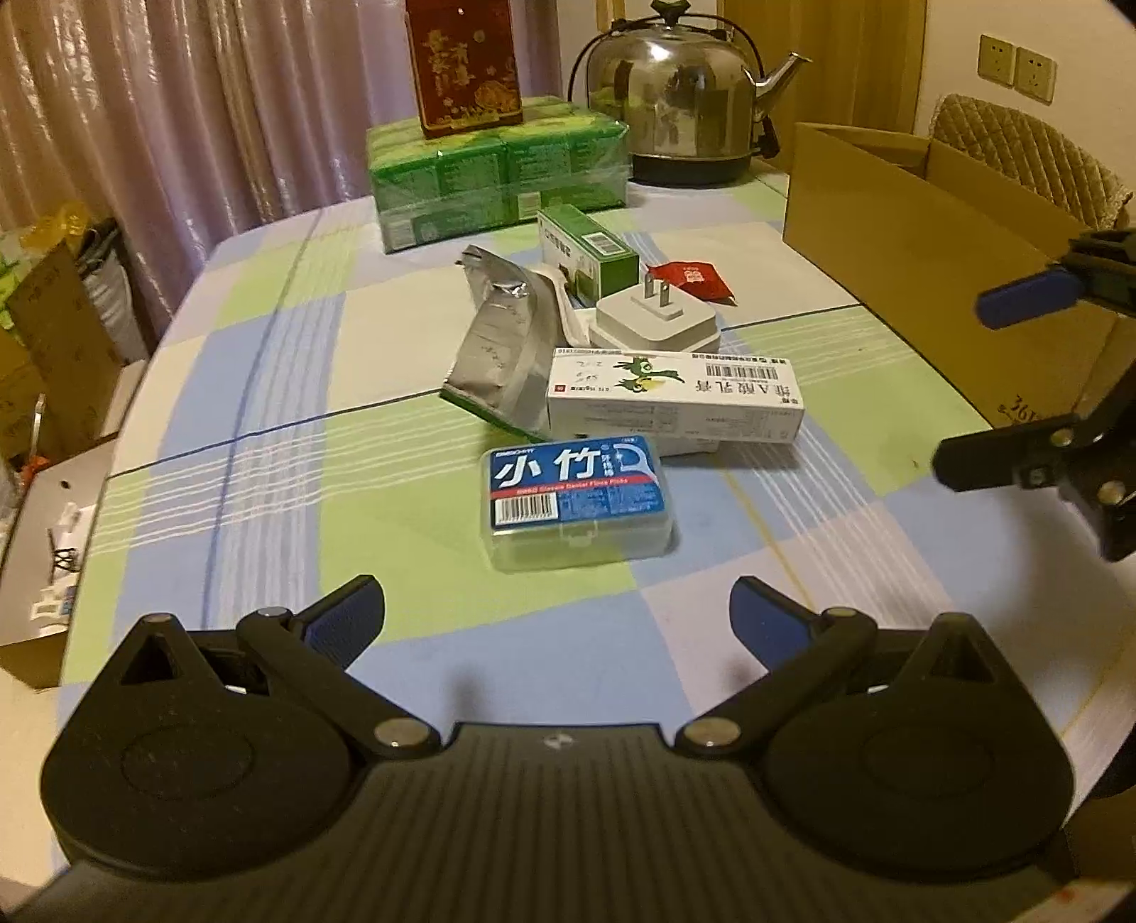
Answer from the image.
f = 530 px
dist the cardboard box seen at x=909, y=222 to the white medicine carton seen at x=688, y=395:
9.7 inches
estimated width of the white medicine carton:
1.7 inches
depth reading for the white medicine carton:
9.5 inches
